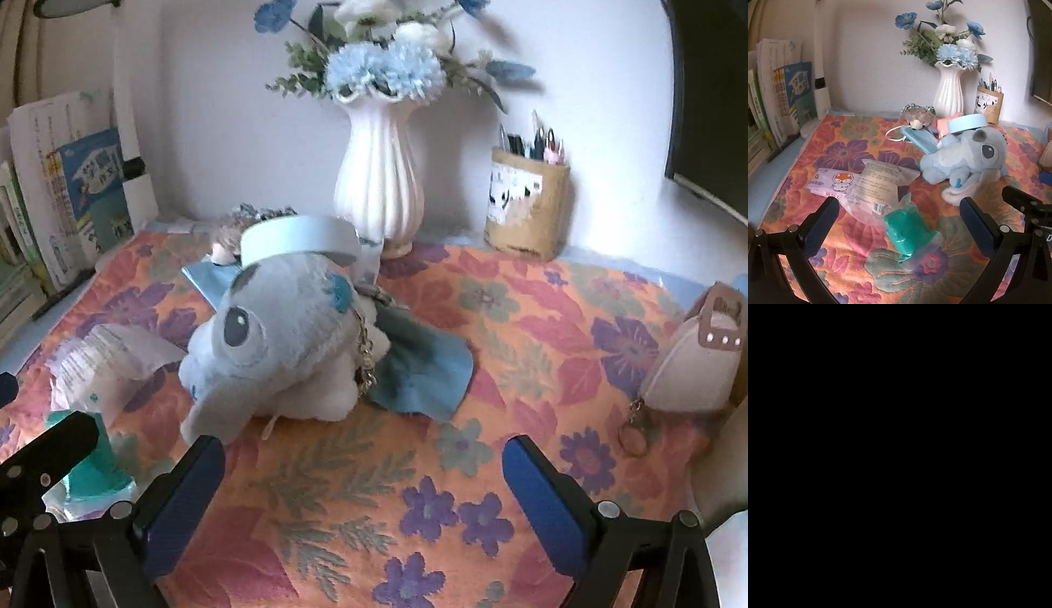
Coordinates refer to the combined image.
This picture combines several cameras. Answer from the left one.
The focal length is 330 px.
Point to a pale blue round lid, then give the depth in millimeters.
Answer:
[299,236], 158 millimeters

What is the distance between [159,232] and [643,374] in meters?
0.573

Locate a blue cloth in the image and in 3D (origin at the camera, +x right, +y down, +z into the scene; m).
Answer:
(423,369), at (0.030, 0.040, 0.199)

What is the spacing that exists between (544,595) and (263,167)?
517mm

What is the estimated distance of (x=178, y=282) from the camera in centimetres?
31.0

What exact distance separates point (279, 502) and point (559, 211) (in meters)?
0.381

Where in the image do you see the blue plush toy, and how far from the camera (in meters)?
(277, 353), 0.124 meters

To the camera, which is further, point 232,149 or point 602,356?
point 232,149

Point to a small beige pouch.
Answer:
(696, 359)

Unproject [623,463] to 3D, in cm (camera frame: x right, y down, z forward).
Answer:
(15.5, 9.0, 14.3)

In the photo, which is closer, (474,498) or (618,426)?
(474,498)

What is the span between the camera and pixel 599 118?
0.315 meters

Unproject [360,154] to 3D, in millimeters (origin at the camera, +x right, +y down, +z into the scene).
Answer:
(-12, -143, 292)

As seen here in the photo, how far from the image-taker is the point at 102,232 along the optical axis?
386mm

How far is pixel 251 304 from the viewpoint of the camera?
12.9 centimetres

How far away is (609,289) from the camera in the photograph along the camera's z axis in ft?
1.020

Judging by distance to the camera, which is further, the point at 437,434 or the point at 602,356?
the point at 602,356

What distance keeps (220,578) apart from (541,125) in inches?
19.78

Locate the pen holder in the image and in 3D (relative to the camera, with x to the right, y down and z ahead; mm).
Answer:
[527, 209], at (168, -107, 327)

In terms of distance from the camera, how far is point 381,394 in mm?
186

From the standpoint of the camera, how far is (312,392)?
14.7 cm

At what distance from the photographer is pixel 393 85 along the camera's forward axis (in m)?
0.240

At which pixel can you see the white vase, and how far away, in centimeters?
[379,176], 29.2 centimeters
